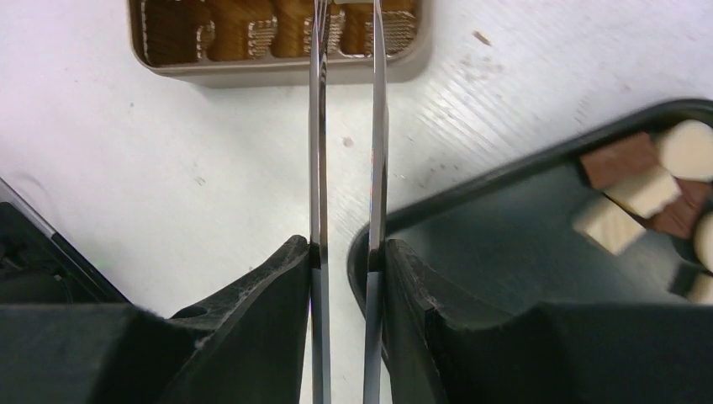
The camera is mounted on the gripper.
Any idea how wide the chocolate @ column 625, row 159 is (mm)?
21mm

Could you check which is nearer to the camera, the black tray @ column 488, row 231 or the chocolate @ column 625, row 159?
the chocolate

